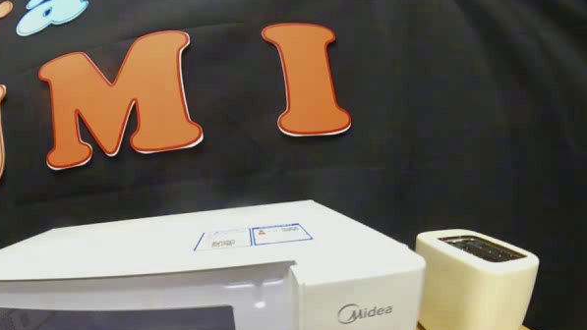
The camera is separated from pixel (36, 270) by 0.150 metres.
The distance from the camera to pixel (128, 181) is 0.548 metres.
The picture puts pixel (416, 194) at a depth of 0.667 metres.
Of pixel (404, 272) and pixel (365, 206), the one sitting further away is pixel (365, 206).
